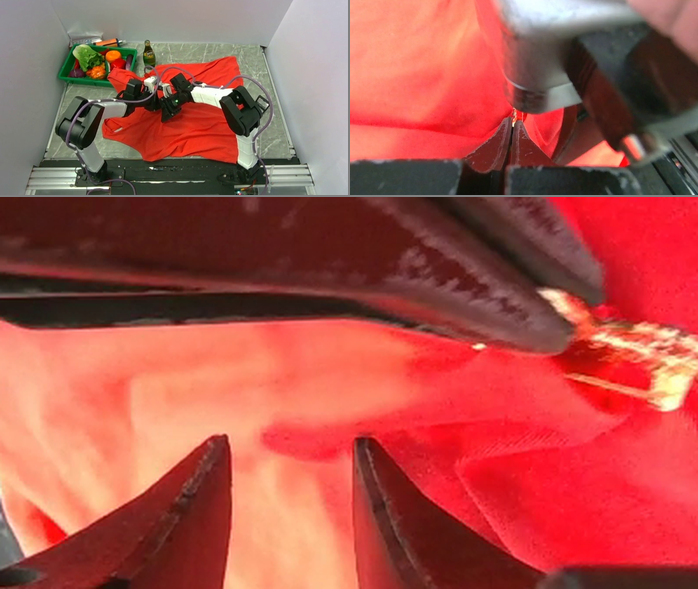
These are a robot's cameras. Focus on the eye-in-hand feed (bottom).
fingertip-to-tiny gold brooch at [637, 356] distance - 3.0 inches
